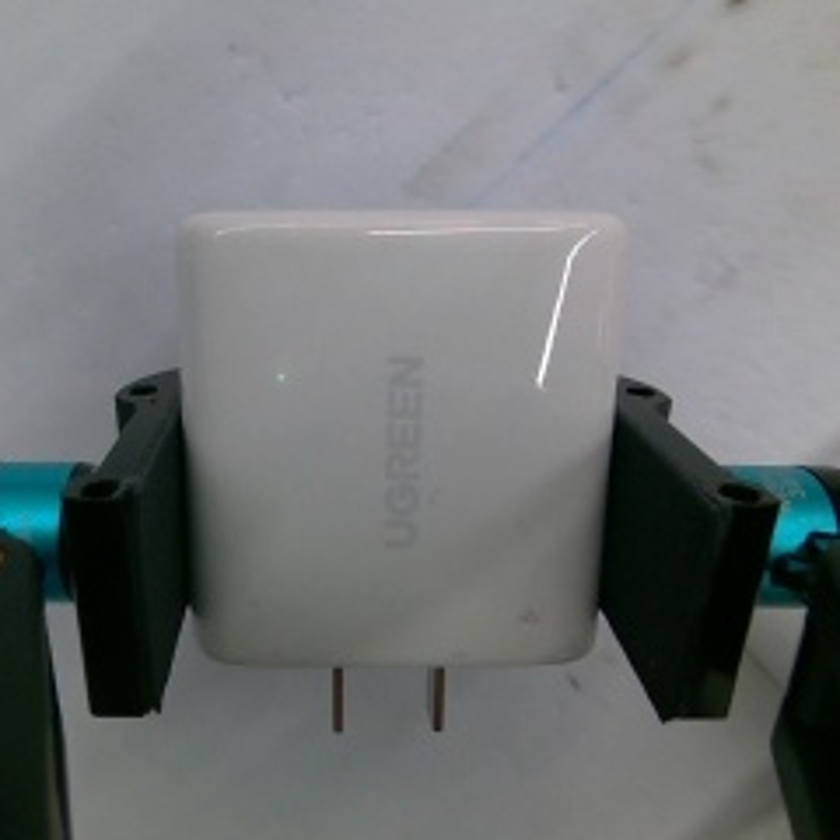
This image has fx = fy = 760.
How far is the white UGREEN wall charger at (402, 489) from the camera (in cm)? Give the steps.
True size: about 4.7 cm
Endpoints: (402, 215), (402, 663)
Apparent size = 663 - 215 = 448 px
Depth = focal length * true size / apparent size = 760 * 4.7 / 448 = 8.0 cm
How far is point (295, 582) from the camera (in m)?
0.081
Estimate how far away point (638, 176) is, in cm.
12.0
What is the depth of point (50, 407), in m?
0.126
